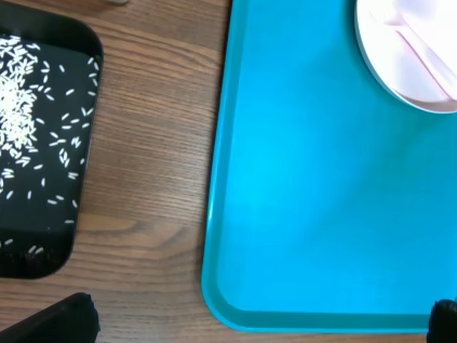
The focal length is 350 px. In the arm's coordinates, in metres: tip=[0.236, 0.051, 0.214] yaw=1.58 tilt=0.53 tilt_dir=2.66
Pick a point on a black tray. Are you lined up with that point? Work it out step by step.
Black tray: pixel (30, 221)
Spot straight below the gripper: (194, 228)
Gap right in the image ≈ -0.127 m
Gap up in the image ≈ 0.008 m
Image right, in the arm's axes = (cos(yaw), sin(yaw)) = (cos(1.58), sin(1.58)) = (-0.009, 1.000)
Image up, in the arm's axes = (-sin(yaw), cos(yaw)) = (-1.000, -0.009)
Move = gap right * image right + gap up * image up = -0.127 * (-0.009, 1.000) + 0.008 * (-1.000, -0.009) = (-0.007, -0.127) m
New position = tip + move = (0.236, 0.051) + (-0.007, -0.127) = (0.229, -0.076) m
Distance to move = sqrt((-0.007)^2 + (-0.127)^2) = 0.127 m
Lined up (within 0.02 m)? 0.127 >= 0.02, so no
